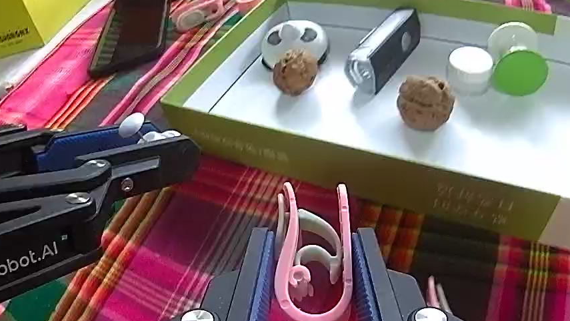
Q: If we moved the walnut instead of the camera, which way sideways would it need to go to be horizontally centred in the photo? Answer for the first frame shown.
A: Left.
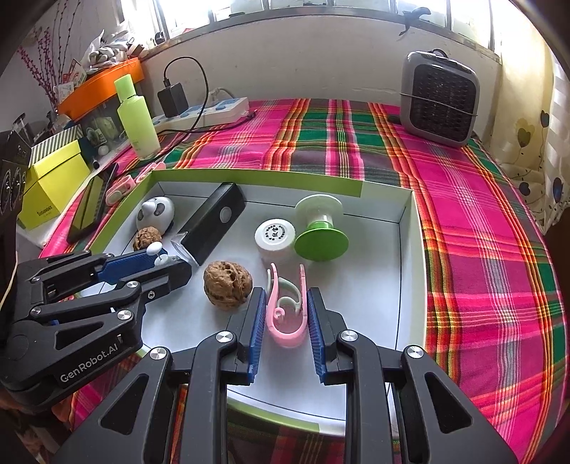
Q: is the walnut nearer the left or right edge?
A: Left.
